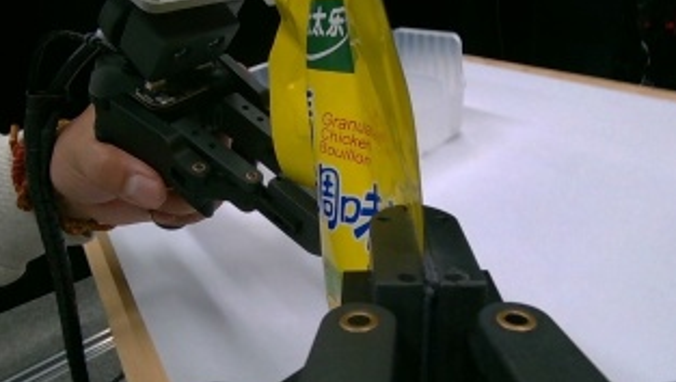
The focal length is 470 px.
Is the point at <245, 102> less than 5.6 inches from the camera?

No

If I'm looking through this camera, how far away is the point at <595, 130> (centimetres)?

42.7 centimetres

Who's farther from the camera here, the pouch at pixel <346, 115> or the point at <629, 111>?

The point at <629, 111>

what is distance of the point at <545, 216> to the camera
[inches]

12.9 inches

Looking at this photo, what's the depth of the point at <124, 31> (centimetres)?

20.3 centimetres

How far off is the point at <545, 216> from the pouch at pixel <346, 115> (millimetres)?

257 millimetres

